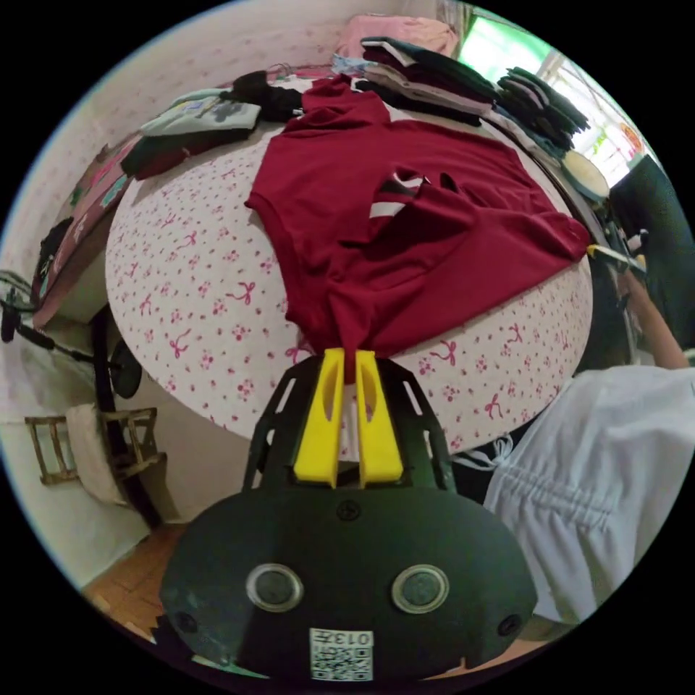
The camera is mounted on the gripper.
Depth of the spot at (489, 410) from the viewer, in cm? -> Depth: 20.8 centimetres.
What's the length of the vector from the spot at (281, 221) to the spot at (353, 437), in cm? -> Straight line: 25.8 centimetres.
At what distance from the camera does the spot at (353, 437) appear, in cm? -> I'd say 19.1 centimetres.
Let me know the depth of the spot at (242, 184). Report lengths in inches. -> About 8.9 inches.
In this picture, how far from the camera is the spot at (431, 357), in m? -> Close to 0.210 metres.
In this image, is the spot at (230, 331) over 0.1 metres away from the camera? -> Yes
